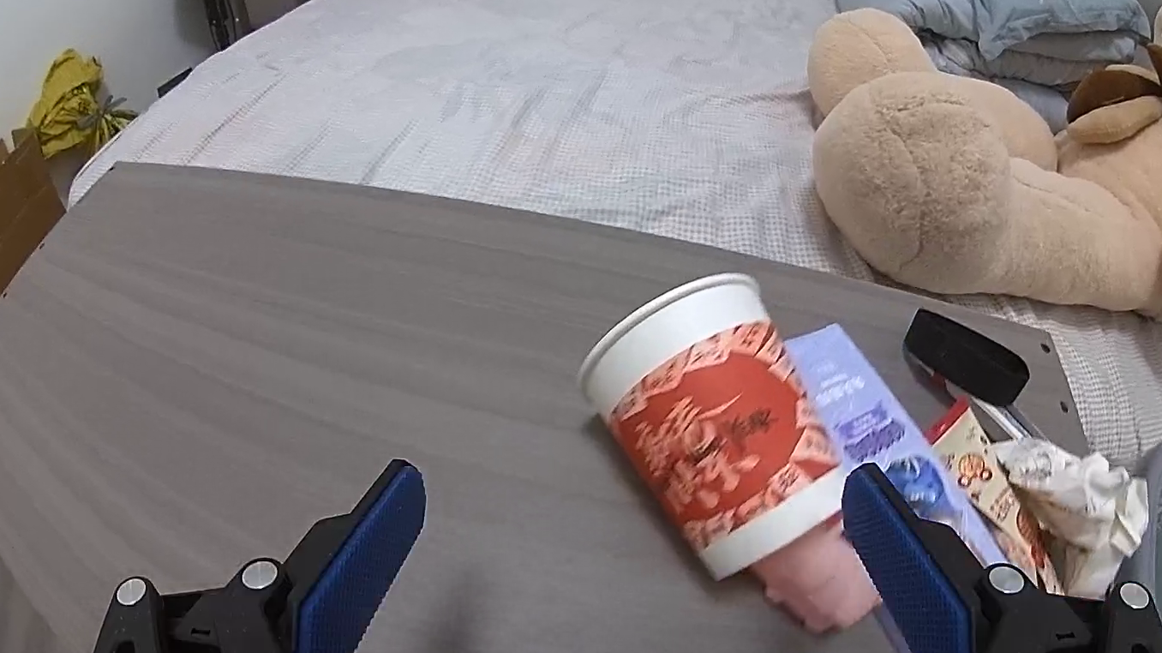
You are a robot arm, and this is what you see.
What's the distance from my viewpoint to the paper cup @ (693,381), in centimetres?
14.8 centimetres
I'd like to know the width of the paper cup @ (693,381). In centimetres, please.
5.7 centimetres
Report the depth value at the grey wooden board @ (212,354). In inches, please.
7.7 inches
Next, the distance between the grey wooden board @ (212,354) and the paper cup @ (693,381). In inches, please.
9.0 inches
